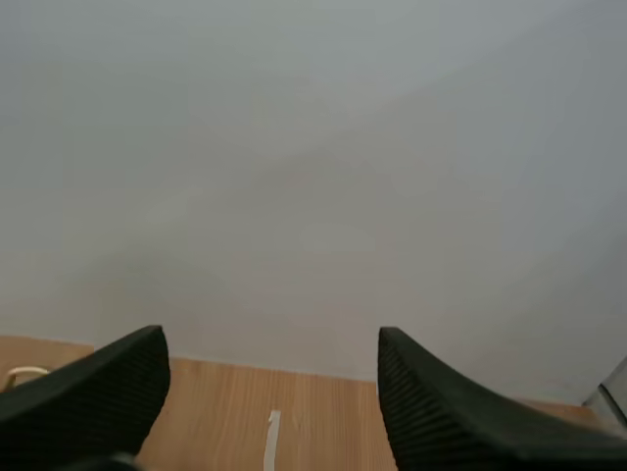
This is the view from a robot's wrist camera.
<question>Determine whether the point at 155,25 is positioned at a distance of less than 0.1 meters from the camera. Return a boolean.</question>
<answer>false</answer>
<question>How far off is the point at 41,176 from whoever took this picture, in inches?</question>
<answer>14.0 inches</answer>
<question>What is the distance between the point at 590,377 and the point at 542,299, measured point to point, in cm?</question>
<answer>17.4 centimeters</answer>
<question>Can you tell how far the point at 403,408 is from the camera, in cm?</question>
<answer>9.2 centimeters</answer>
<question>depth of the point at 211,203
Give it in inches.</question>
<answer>14.4 inches</answer>
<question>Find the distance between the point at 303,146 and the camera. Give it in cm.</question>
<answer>32.8 centimeters</answer>
